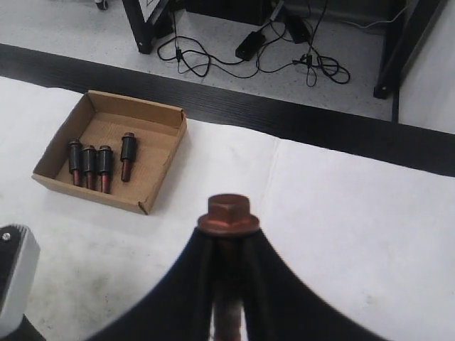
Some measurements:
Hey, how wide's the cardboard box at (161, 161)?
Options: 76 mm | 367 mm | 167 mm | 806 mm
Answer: 167 mm
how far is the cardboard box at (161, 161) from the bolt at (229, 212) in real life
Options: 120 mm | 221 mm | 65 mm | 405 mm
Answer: 405 mm
